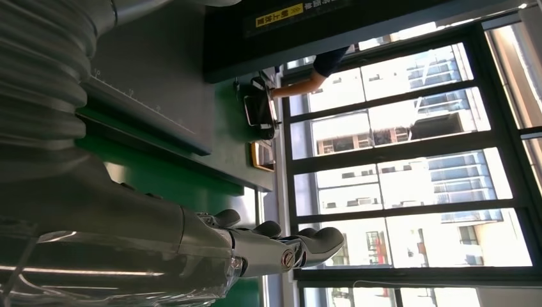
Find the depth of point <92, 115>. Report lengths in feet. 1 foot
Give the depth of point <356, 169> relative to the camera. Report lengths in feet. 10 feet
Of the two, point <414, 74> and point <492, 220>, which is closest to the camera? point <492, 220>
